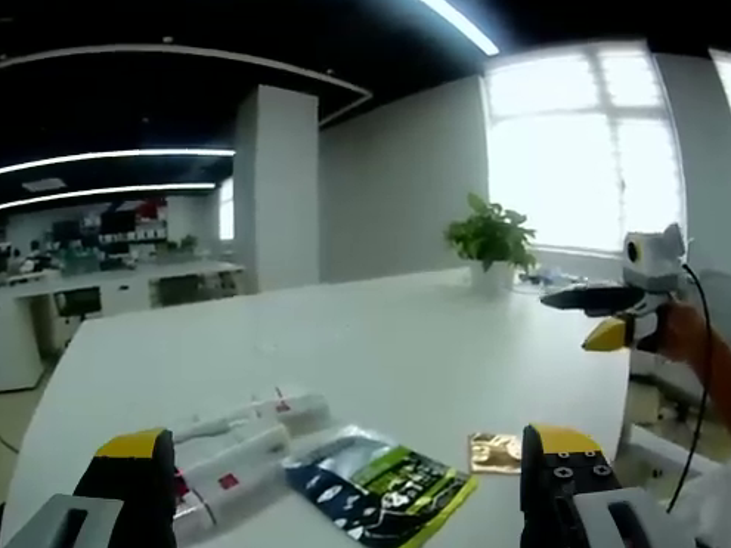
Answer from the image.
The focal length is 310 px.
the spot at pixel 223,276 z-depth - 2.68 m
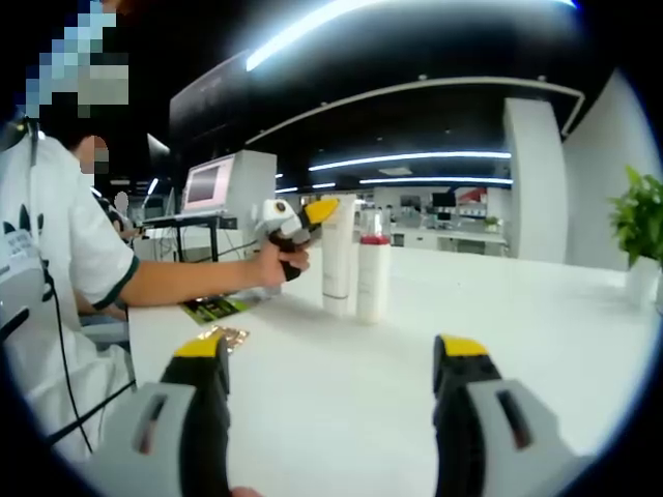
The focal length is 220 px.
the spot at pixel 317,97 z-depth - 2.64 m
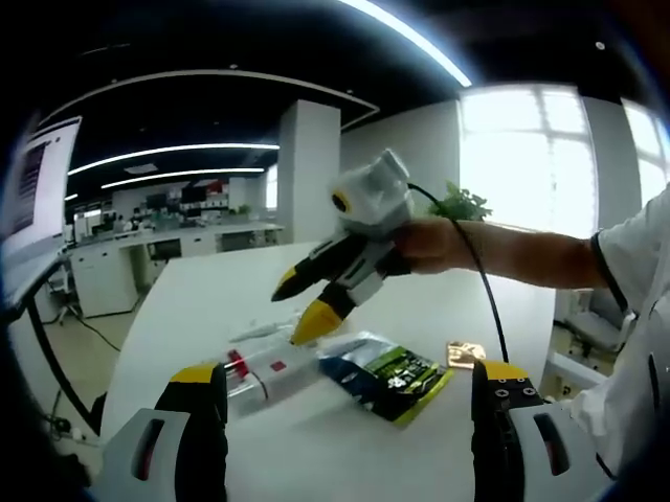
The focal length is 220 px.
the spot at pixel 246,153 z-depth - 4.56 m
